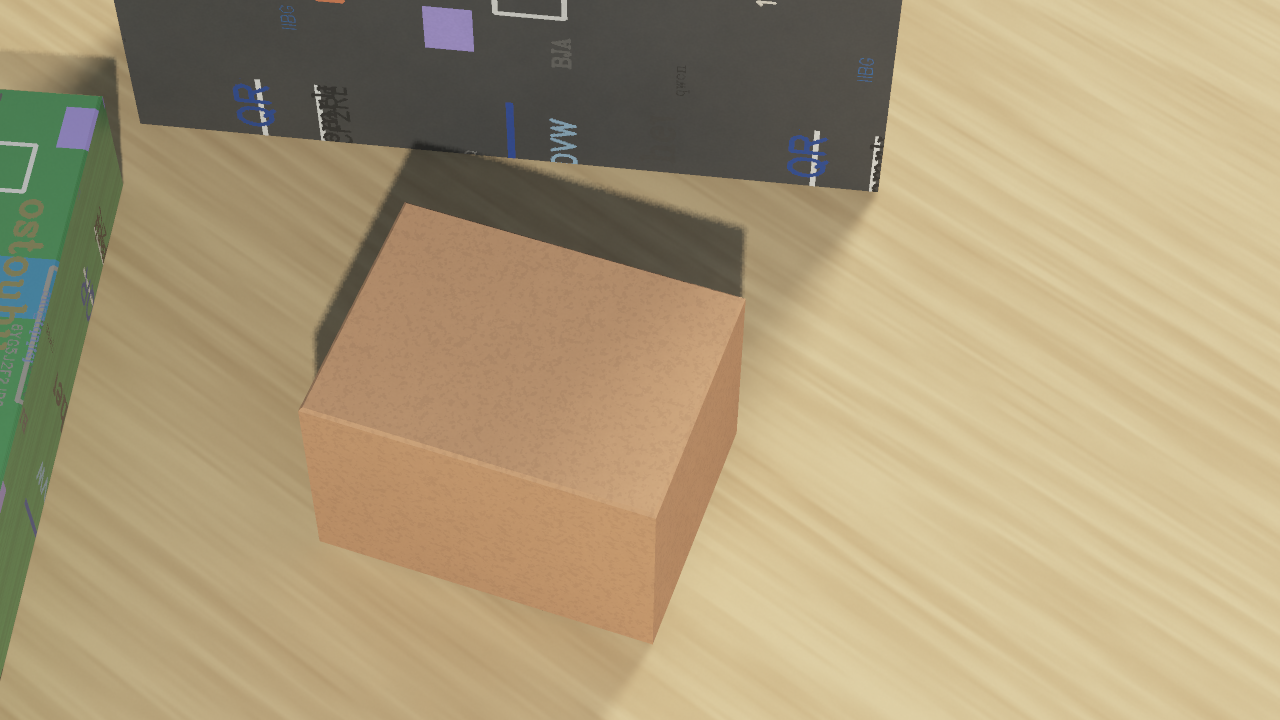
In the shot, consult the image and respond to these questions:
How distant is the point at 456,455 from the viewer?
623 millimetres

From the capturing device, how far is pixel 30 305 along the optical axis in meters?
0.671

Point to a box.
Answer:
(524, 420)

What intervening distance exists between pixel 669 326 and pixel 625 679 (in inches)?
3.37

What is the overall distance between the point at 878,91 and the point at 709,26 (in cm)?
4.8

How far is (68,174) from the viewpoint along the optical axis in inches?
27.37

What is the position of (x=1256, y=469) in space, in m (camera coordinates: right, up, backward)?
(0.155, -0.028, -0.692)

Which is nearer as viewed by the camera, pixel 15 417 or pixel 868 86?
pixel 15 417

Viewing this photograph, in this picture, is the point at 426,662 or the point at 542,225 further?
the point at 542,225

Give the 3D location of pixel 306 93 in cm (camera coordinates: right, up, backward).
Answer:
(-8.9, 7.1, -73.5)

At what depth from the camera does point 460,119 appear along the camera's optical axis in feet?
2.417

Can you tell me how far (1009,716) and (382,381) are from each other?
0.551 ft

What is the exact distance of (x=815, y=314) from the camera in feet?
2.359

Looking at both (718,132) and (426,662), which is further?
(718,132)

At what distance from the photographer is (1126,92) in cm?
76.4

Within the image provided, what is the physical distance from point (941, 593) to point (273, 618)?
16.2 centimetres

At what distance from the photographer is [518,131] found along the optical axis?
73.8cm

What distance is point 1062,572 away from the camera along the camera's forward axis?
67.5 cm
